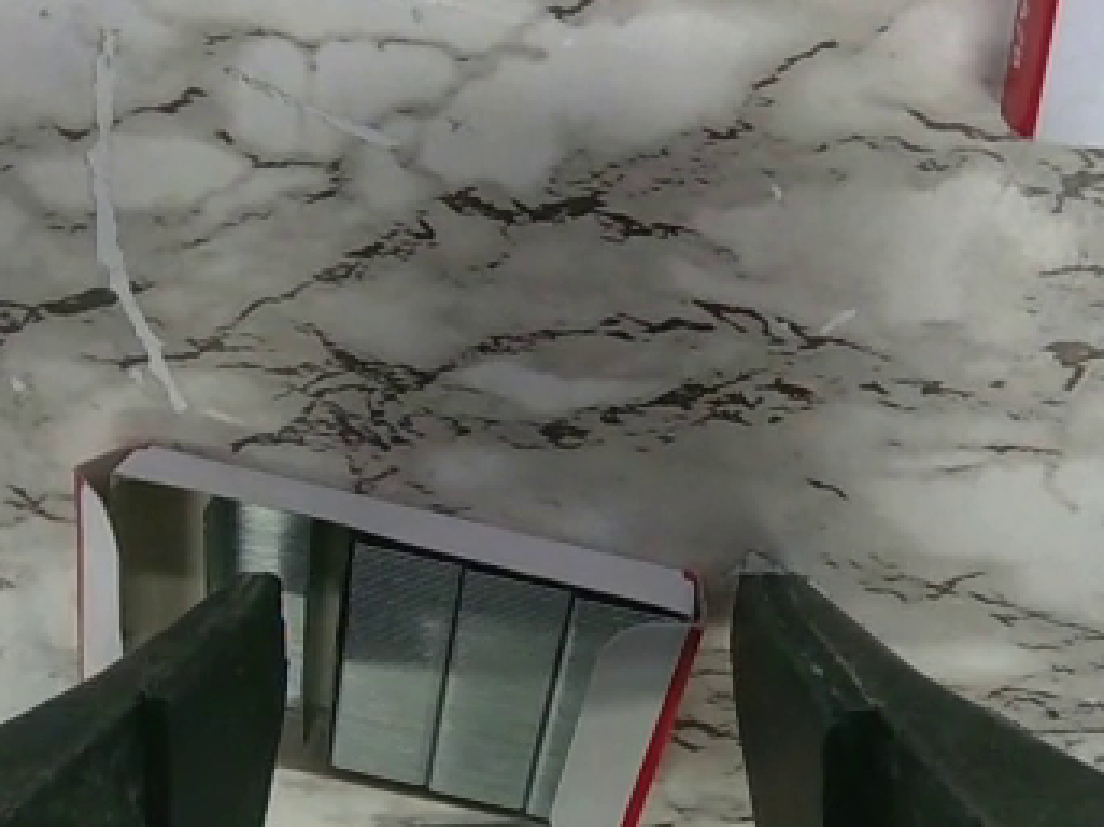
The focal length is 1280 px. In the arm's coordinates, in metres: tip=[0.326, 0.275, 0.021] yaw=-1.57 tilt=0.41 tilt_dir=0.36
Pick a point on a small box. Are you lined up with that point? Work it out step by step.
Small box: pixel (479, 667)
Where the gripper would land: (509, 594)
Offset right in the image ~ -0.003 m
Offset up in the image ~ -0.008 m
Image right, in the arm's axes = (cos(yaw), sin(yaw)) = (cos(-1.57), sin(-1.57)) = (0.001, -1.000)
Image up, in the arm's axes = (-sin(yaw), cos(yaw)) = (1.000, 0.001)
Move = offset right * image right + offset up * image up = -0.003 * (0.001, -1.000) + (-0.008) * (1.000, 0.001) = (-0.008, 0.003) m
New position = tip + move = (0.326, 0.275) + (-0.008, 0.003) = (0.318, 0.278) m
Length of the move = sqrt((-0.008)**2 + 0.003**2) = 0.009 m
Lined up (within 0.02 m)? 0.009 < 0.02, so yes
